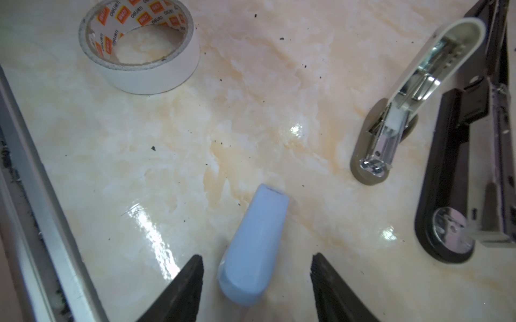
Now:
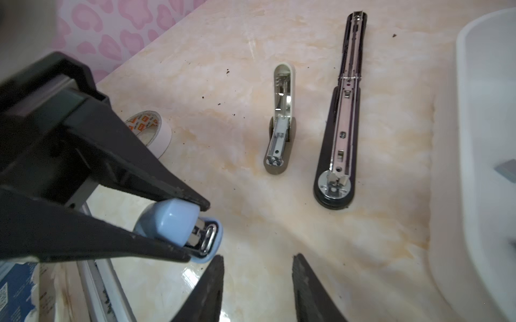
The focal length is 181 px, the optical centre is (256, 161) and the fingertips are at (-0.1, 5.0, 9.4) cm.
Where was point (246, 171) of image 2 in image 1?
[321, 163]
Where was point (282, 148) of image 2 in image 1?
[391, 152]
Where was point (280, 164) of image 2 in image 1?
[378, 173]
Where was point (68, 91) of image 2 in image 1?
out of view
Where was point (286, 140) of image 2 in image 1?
[398, 143]
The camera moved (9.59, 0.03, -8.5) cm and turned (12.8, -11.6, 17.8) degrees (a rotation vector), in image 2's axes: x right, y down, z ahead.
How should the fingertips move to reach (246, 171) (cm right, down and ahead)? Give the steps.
In image 1: (321, 163)
Lens distortion: small
With the camera's turn undone = (321, 163) rotated by (-12.8, 11.6, -17.8) degrees = (371, 177)
Parallax in x = 371 - 246 = 125 px
Pixels from centre = 371 - 256 = 115 px
Depth = (focal length * move right - pixels from centre * move ahead) / parallax = (181 * 9.59 - 115 * (-8.5)) / 125 = (1735.79 - (-977.5)) / 125 = 2713.29 / 125 = 21.7 cm
Right of the camera = (x - centre x) * depth / focal length = (246 - 256) * 21.7 / 181 = -1.2 cm
Down from the camera = (y - centre y) * depth / focal length = (171 - 161) * 21.7 / 181 = 1.2 cm
Offset = (right, down, depth) - fingertips = (-1.2, 1.2, 21.7) - (-0.1, 5.0, 9.4) = (-1.1, -3.8, 12.3) cm
If I closed now, would that point be between the fingertips? no
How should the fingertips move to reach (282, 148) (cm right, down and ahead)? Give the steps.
In image 1: (391, 152)
Lens distortion: small
With the camera's turn undone = (391, 152) rotated by (-12.8, 11.6, -17.8) degrees = (451, 139)
Parallax in x = 451 - 282 = 169 px
Pixels from centre = 451 - 256 = 195 px
Depth = (focal length * move right - pixels from centre * move ahead) / parallax = (181 * 9.59 - 195 * (-8.5)) / 169 = (1735.79 - (-1657.5)) / 169 = 3393.29 / 169 = 20.1 cm
Right of the camera = (x - centre x) * depth / focal length = (282 - 256) * 20.1 / 181 = 2.9 cm
Down from the camera = (y - centre y) * depth / focal length = (148 - 161) * 20.1 / 181 = -1.4 cm
Offset = (right, down, depth) - fingertips = (2.9, -1.4, 20.1) - (-0.1, 5.0, 9.4) = (3.0, -6.4, 10.7) cm
If I closed now, would that point be between the fingertips? no
